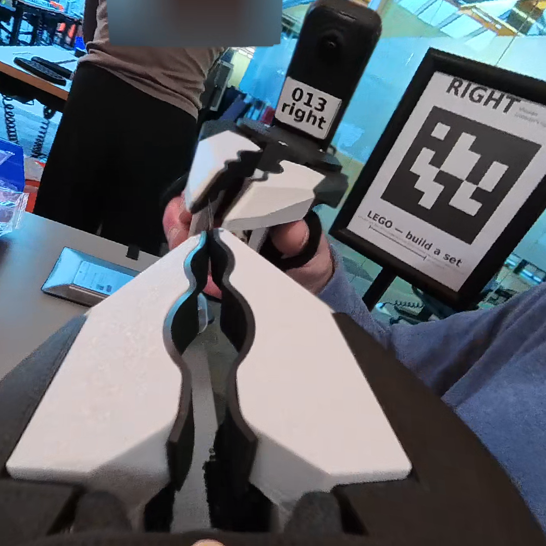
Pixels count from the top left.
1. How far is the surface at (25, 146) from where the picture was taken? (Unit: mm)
About 2787 mm.
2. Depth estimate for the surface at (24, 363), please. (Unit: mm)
About 75 mm.
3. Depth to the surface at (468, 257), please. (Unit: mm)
About 664 mm.
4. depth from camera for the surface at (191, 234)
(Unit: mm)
About 225 mm.
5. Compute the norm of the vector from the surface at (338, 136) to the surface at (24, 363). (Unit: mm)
About 4431 mm.
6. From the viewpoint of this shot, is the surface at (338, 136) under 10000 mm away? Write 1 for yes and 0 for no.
1
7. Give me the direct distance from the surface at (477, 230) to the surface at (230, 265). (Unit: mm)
About 619 mm.
